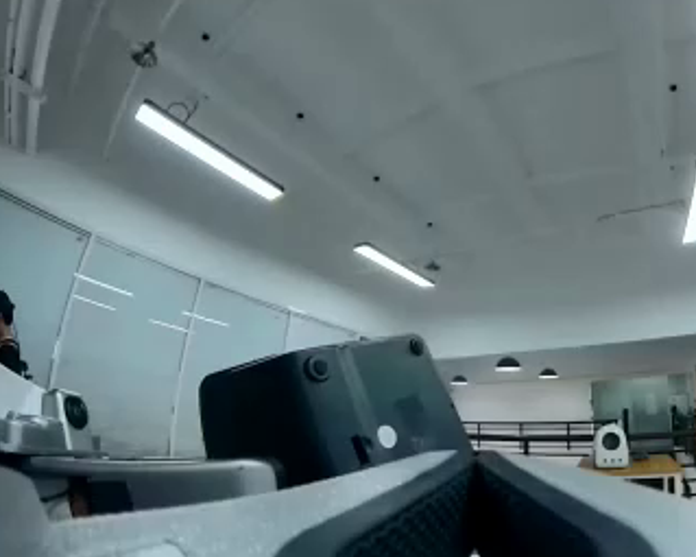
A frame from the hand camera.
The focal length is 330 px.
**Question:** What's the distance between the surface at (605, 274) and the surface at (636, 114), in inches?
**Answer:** 87.0 inches

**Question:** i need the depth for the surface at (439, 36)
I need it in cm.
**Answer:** 196.0 centimeters

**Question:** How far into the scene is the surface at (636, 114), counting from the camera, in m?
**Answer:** 1.790 meters

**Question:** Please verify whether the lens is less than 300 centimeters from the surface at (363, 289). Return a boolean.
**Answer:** False

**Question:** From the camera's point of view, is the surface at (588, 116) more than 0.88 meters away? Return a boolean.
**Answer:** True

